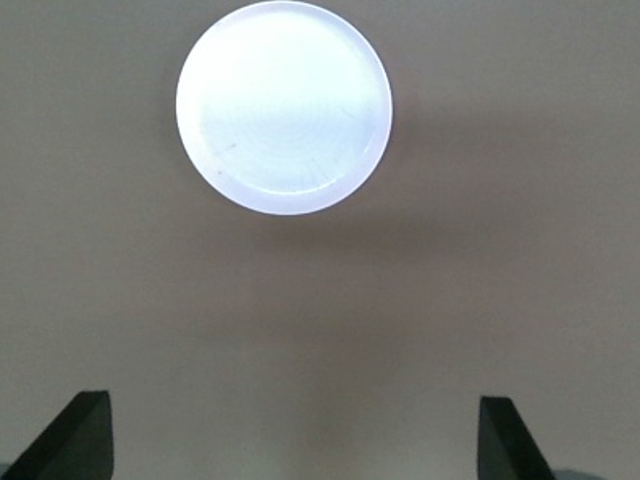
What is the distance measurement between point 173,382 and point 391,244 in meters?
0.264

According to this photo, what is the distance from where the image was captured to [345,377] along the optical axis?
64.2 cm

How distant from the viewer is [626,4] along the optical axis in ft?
1.649

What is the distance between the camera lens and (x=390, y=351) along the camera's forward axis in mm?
629

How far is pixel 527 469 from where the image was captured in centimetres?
11.8

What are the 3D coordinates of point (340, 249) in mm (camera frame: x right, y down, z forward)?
(19, 8, 593)

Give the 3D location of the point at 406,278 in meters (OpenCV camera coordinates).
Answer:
(0.083, 0.036, 0.600)

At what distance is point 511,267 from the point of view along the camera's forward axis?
592 millimetres

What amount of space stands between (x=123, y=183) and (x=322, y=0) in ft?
0.802

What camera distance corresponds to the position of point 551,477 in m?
0.120

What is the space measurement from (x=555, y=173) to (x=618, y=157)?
0.058 m

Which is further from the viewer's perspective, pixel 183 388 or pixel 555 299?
pixel 183 388

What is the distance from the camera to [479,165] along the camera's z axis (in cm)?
55.8

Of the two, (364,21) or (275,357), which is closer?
(364,21)

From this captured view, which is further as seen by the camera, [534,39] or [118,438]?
[118,438]

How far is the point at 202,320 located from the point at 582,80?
16.47 inches

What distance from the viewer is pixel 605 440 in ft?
2.155

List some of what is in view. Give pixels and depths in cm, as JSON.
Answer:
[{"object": "pale pink plate", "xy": [283, 109], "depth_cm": 54.6}]
